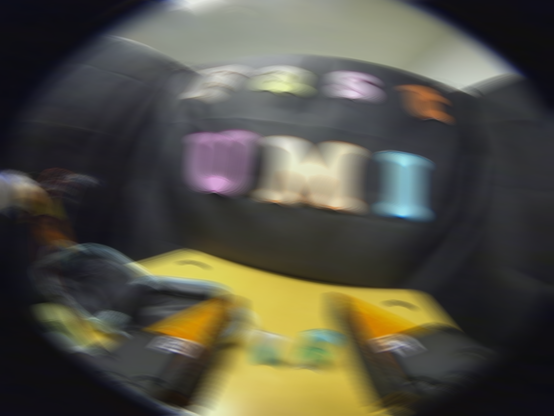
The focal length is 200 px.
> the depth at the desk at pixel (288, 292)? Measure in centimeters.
60.0 centimetres
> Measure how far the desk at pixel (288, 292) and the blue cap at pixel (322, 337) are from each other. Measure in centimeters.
39.0 centimetres
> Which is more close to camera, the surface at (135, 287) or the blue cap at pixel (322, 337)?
The blue cap at pixel (322, 337)
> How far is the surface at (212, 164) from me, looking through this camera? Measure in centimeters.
77.0 centimetres
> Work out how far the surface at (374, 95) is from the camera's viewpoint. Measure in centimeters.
65.2 centimetres
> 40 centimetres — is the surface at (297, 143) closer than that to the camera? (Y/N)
N
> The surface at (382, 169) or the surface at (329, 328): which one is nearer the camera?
The surface at (329, 328)
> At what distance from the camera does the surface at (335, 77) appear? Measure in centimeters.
69.7 centimetres
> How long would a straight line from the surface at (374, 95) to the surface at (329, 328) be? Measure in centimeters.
105.9 centimetres
